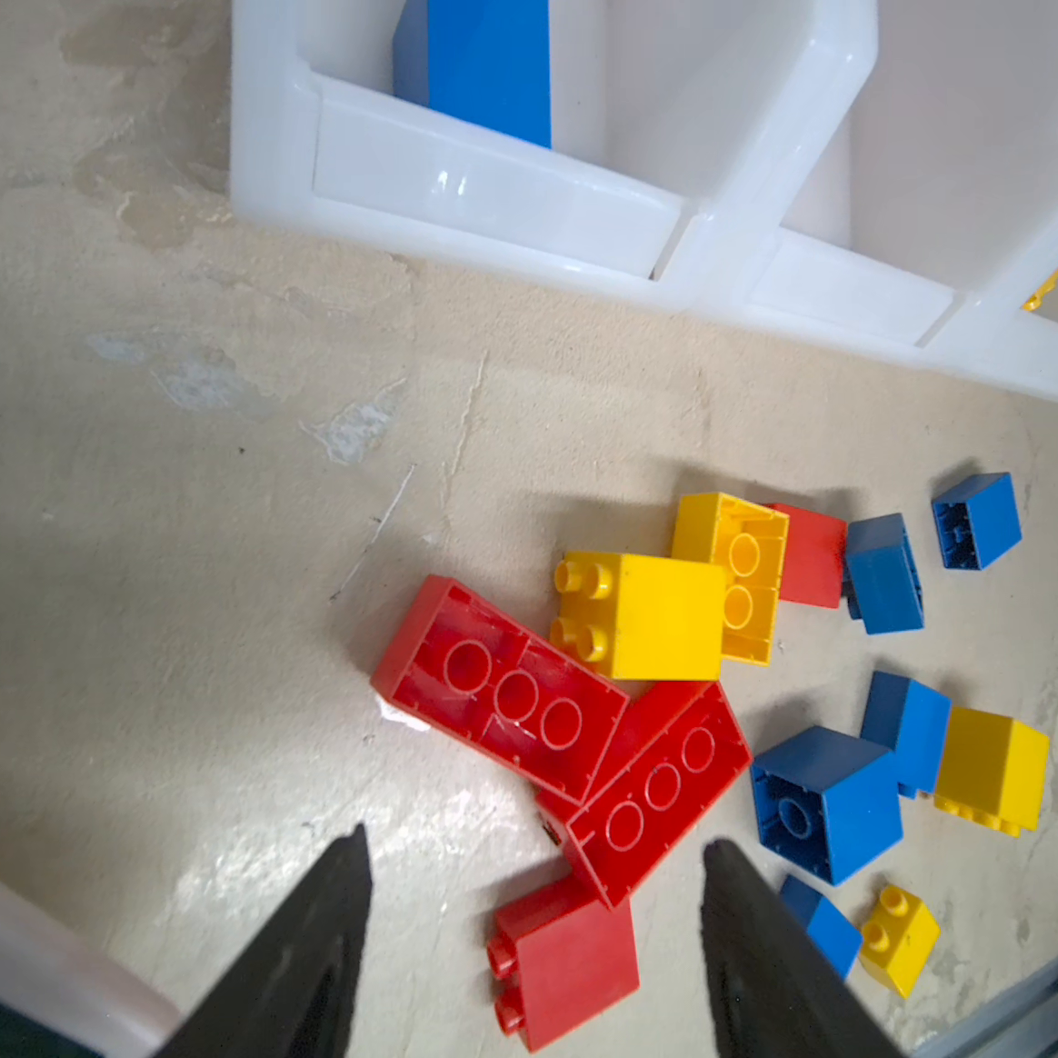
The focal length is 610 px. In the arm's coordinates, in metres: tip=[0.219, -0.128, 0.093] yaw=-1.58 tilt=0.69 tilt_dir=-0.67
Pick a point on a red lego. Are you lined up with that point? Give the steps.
Red lego: pixel (468, 672)
Going straight down, the gripper lands at: (390, 742)
Error right in the image: about 0.015 m
Error up in the image: about 0.020 m
Image right, in the arm's axes = (cos(yaw), sin(yaw)) = (cos(-1.58), sin(-1.58)) = (-0.009, -1.000)
Image up, in the arm's axes = (-sin(yaw), cos(yaw)) = (1.000, -0.009)
Move = error right * image right + error up * image up = 0.015 * (-0.009, -1.000) + 0.020 * (1.000, -0.009) = (0.020, -0.015) m
Goal = tip + move = (0.219, -0.128) + (0.020, -0.015) = (0.239, -0.143) m
Distance to move = sqrt(0.020^2 + (-0.015)^2) = 0.025 m
Lined up (within 0.02 m)? 0.025 >= 0.02, so no
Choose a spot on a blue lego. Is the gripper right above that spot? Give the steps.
Blue lego: pixel (825, 778)
Going straight down, the gripper lands at: (390, 742)
Error right in the image: about 0.144 m
Error up in the image: about -0.023 m
Image right, in the arm's axes = (cos(yaw), sin(yaw)) = (cos(-1.58), sin(-1.58)) = (-0.009, -1.000)
Image up, in the arm's axes = (-sin(yaw), cos(yaw)) = (1.000, -0.009)
Move = error right * image right + error up * image up = 0.144 * (-0.009, -1.000) + (-0.023) * (1.000, -0.009) = (-0.024, -0.144) m
Goal = tip + move = (0.219, -0.128) + (-0.024, -0.144) = (0.195, -0.272) m
Distance to move = sqrt((-0.024)^2 + (-0.144)^2) = 0.146 m
Lined up (within 0.02 m)? 0.146 >= 0.02, so no
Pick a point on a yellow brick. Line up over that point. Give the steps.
Yellow brick: pixel (643, 607)
Going straight down, the gripper lands at: (390, 742)
Error right in the image: about 0.062 m
Error up in the image: about 0.035 m
Image right, in the arm's axes = (cos(yaw), sin(yaw)) = (cos(-1.58), sin(-1.58)) = (-0.009, -1.000)
Image up, in the arm's axes = (-sin(yaw), cos(yaw)) = (1.000, -0.009)
Move = error right * image right + error up * image up = 0.062 * (-0.009, -1.000) + 0.035 * (1.000, -0.009) = (0.034, -0.062) m
Goal = tip + move = (0.219, -0.128) + (0.034, -0.062) = (0.253, -0.190) m
Distance to move = sqrt(0.034^2 + (-0.062)^2) = 0.071 m
Already lined up (within 0.02 m)? 0.071 >= 0.02, so no
